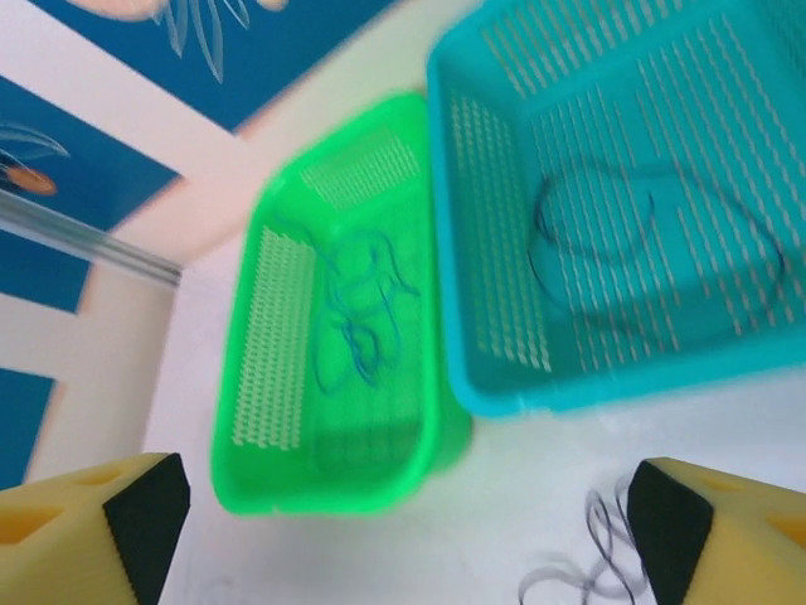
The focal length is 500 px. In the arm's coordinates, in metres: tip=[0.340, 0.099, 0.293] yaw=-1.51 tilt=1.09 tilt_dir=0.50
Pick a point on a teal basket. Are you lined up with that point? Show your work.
Teal basket: at (620, 141)
Where the gripper would land if lowered vertically: (705, 530)
Error right in the image ~ 0.008 m (measured parallel to the ground, though from here the point appears left of the landing spot)
Error up in the image ~ 0.286 m
Image right, in the arm's axes = (cos(yaw), sin(yaw)) = (cos(-1.51), sin(-1.51)) = (0.061, -0.998)
Image up, in the arm's axes = (-sin(yaw), cos(yaw)) = (0.998, 0.061)
Move = error right * image right + error up * image up = 0.008 * (0.061, -0.998) + 0.286 * (0.998, 0.061) = (0.286, 0.009) m
New position = tip + move = (0.340, 0.099) + (0.286, 0.009) = (0.626, 0.108) m
Length of the move = sqrt(0.286**2 + 0.009**2) = 0.286 m
Lined up (within 0.02 m)? 0.286 >= 0.02, so no
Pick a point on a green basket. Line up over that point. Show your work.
Green basket: at (340, 412)
Where the gripper would land if lowered vertically: (705, 530)
Error right in the image ~ -0.304 m
Error up in the image ~ 0.115 m
Image right, in the arm's axes = (cos(yaw), sin(yaw)) = (cos(-1.51), sin(-1.51)) = (0.061, -0.998)
Image up, in the arm's axes = (-sin(yaw), cos(yaw)) = (0.998, 0.061)
Move = error right * image right + error up * image up = -0.304 * (0.061, -0.998) + 0.115 * (0.998, 0.061) = (0.096, 0.310) m
New position = tip + move = (0.340, 0.099) + (0.096, 0.310) = (0.436, 0.409) m
Length of the move = sqrt(0.096**2 + 0.310**2) = 0.325 m
Lined up before the move (within 0.02 m)? 0.325 >= 0.02, so no
